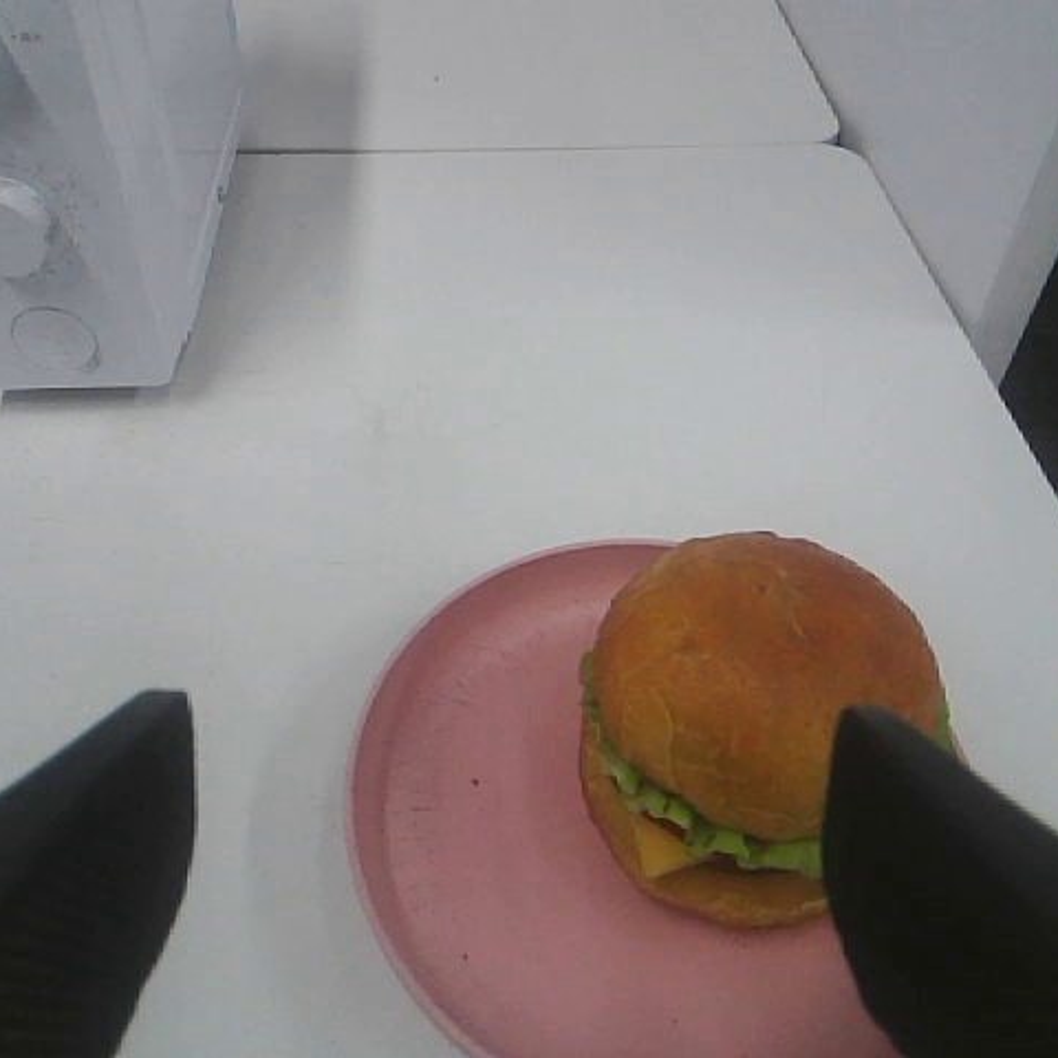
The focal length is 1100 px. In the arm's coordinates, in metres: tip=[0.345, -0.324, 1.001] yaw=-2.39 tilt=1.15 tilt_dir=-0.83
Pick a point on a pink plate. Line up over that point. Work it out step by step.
Pink plate: at (479, 840)
Going straight down, the gripper lands: below the image
Offset right in the image ≈ -0.006 m
Offset up in the image ≈ 0.115 m
Image right, in the arm's axes = (cos(yaw), sin(yaw)) = (cos(-2.39), sin(-2.39)) = (-0.731, -0.683)
Image up, in the arm's axes = (-sin(yaw), cos(yaw)) = (0.683, -0.731)
Move = offset right * image right + offset up * image up = -0.006 * (-0.731, -0.683) + 0.115 * (0.683, -0.731) = (0.083, -0.080) m
New position = tip + move = (0.345, -0.324) + (0.083, -0.080) = (0.428, -0.404) m
Length of the move = sqrt(0.083^2 + (-0.080)^2) = 0.115 m
Lined up to begin with (within 0.02 m)? 0.115 >= 0.02, so no
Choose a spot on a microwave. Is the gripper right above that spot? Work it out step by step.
Microwave: at (80, 199)
Going straight down, the gripper lands: below the image
Offset right in the image ≈ -0.168 m
Offset up in the image ≈ 0.332 m
Image right, in the arm's axes = (cos(yaw), sin(yaw)) = (cos(-2.39), sin(-2.39)) = (-0.731, -0.683)
Image up, in the arm's axes = (-sin(yaw), cos(yaw)) = (0.683, -0.731)
Move = offset right * image right + offset up * image up = -0.168 * (-0.731, -0.683) + 0.332 * (0.683, -0.731) = (0.350, -0.128) m
New position = tip + move = (0.345, -0.324) + (0.350, -0.128) = (0.695, -0.452) m
Length of the move = sqrt(0.350^2 + (-0.128)^2) = 0.373 m
Lined up (within 0.02 m)? 0.373 >= 0.02, so no
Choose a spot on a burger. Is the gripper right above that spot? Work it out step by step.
Burger: at (763, 717)
Going straight down, the gripper lands: below the image
Offset right in the image ≈ 0.070 m
Offset up in the image ≈ 0.104 m
Image right, in the arm's axes = (cos(yaw), sin(yaw)) = (cos(-2.39), sin(-2.39)) = (-0.731, -0.683)
Image up, in the arm's axes = (-sin(yaw), cos(yaw)) = (0.683, -0.731)
Move = offset right * image right + offset up * image up = 0.070 * (-0.731, -0.683) + 0.104 * (0.683, -0.731) = (0.020, -0.124) m
New position = tip + move = (0.345, -0.324) + (0.020, -0.124) = (0.365, -0.448) m
Length of the move = sqrt(0.020^2 + (-0.124)^2) = 0.126 m
Lined up (within 0.02 m)? 0.126 >= 0.02, so no
